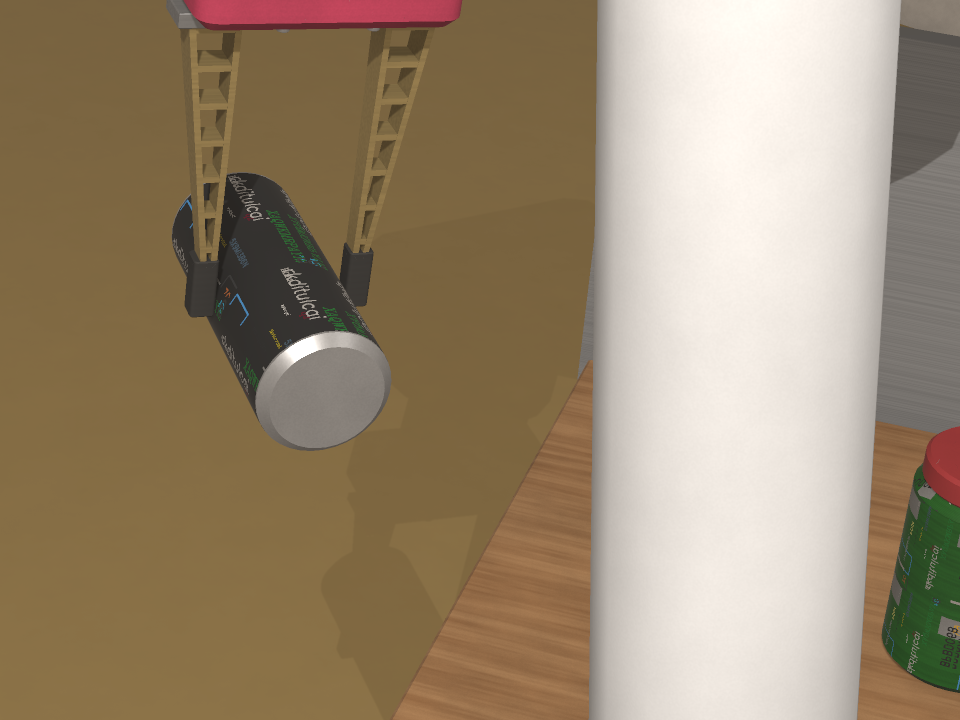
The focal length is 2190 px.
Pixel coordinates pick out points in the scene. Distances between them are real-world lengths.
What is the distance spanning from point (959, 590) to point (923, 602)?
0.078 feet

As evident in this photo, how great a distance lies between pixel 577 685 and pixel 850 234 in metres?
0.60

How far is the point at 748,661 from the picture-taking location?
2.016ft

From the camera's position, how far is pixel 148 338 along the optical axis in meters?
2.83

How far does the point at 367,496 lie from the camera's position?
2.54 meters

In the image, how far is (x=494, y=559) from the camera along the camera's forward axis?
1239 mm

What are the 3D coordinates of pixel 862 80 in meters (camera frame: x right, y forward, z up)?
(0.099, 0.564, 0.072)

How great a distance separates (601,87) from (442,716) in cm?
57.9

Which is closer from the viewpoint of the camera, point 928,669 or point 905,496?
point 928,669

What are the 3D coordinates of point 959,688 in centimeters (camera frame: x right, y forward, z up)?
(25.3, 115.5, -17.3)

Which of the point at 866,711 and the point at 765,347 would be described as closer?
the point at 765,347

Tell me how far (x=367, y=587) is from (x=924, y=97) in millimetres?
1184

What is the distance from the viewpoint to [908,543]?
1.15 m

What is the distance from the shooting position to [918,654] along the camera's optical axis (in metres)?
1.16

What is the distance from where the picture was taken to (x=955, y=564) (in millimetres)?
1124

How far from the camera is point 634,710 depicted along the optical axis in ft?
2.08

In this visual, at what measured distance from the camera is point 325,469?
258.4 centimetres

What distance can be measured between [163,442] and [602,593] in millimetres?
2013

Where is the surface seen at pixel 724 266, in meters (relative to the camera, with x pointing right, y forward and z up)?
(0.064, 0.573, 0.025)

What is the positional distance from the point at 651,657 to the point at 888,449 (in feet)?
2.60

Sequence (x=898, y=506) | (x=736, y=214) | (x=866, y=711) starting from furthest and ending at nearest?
1. (x=898, y=506)
2. (x=866, y=711)
3. (x=736, y=214)

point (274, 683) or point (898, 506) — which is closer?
point (898, 506)

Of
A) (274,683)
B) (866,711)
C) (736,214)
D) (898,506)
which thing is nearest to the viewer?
(736,214)
